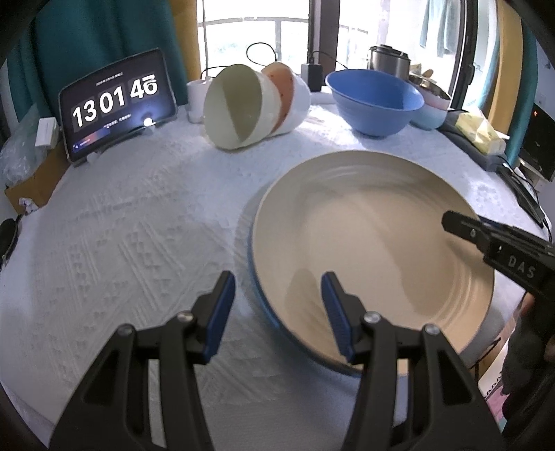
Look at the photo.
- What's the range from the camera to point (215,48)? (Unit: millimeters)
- 1305 millimeters
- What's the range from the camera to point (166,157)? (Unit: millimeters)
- 262 millimeters
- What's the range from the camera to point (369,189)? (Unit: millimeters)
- 183 millimeters
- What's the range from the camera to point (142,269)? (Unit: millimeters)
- 150 millimeters
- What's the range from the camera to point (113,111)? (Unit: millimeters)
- 272 millimeters
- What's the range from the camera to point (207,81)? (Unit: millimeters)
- 329 millimeters
